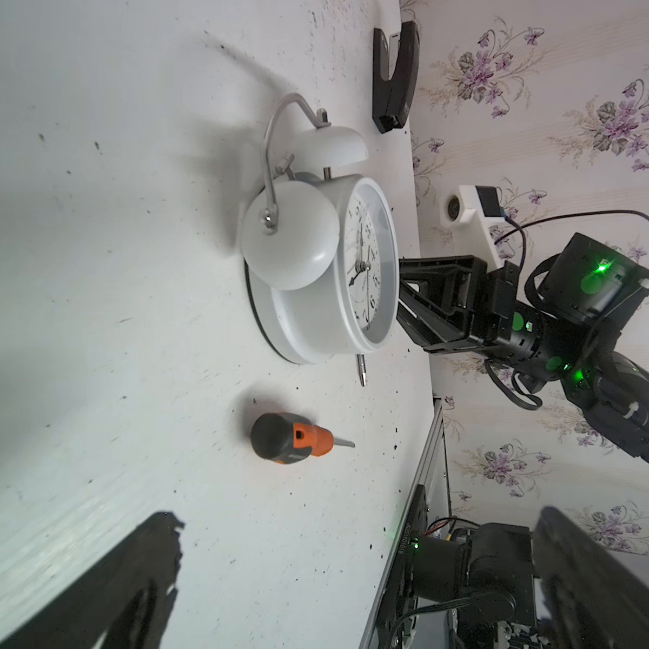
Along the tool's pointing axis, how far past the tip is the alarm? roughly 98 mm
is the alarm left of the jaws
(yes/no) yes
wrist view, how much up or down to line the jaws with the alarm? up: 47 mm
